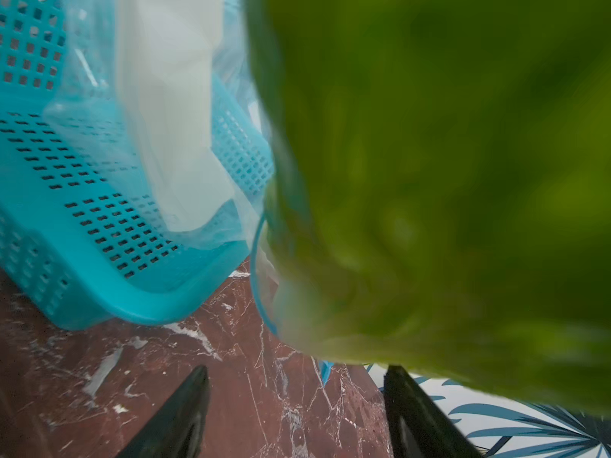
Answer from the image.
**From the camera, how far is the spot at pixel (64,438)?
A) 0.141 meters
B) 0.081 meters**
A)

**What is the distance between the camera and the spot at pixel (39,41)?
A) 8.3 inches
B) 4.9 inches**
A)

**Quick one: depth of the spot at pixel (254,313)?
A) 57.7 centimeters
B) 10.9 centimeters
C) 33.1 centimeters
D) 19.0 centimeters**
C)

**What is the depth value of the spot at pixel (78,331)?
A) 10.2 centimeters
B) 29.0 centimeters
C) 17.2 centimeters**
C)

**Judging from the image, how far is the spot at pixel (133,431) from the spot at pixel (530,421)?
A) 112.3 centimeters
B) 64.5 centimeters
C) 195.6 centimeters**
B)

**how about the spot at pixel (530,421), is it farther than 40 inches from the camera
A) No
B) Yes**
A)

